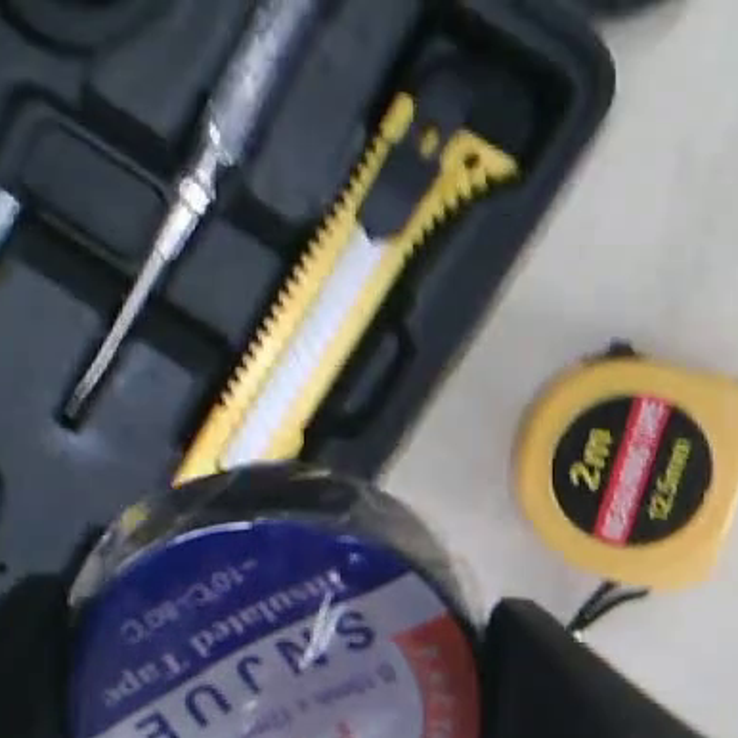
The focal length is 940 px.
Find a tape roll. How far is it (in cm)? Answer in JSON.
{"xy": [278, 673], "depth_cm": 11.3}
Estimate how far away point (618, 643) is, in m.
0.281
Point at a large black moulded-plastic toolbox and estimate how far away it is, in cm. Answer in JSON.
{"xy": [69, 100], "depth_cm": 25.6}
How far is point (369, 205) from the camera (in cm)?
25.0
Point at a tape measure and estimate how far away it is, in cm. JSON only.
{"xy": [633, 448], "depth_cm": 25.1}
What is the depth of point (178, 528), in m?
0.110
